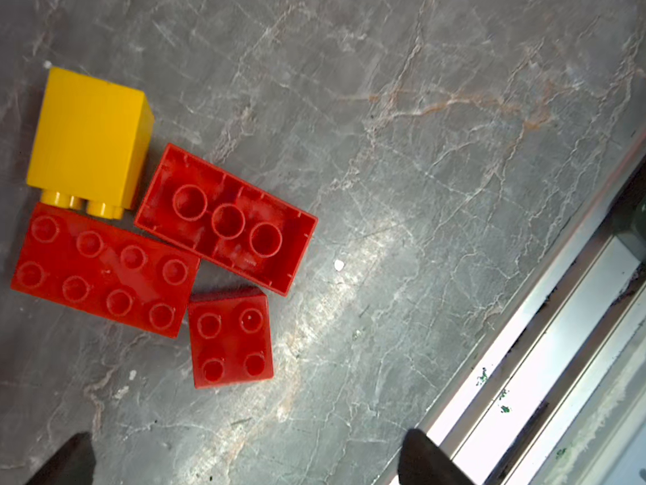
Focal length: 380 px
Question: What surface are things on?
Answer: They are on a grey, marble-patterned surface with pale and rusty veins.

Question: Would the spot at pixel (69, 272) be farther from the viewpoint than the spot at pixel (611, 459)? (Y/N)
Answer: N

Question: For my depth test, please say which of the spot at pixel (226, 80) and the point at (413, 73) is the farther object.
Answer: The point at (413, 73)

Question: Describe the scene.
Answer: Three red toy bricks and one yellow toy brick lie close together on the left side of a grey, marble-patterned surface. One of the red bricks is upside down, and the yellow one is on its side. Pale metallic rails run diagonally across the lower right, and two dark gripper tips show at the bottom edge.

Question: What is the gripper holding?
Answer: Nothing

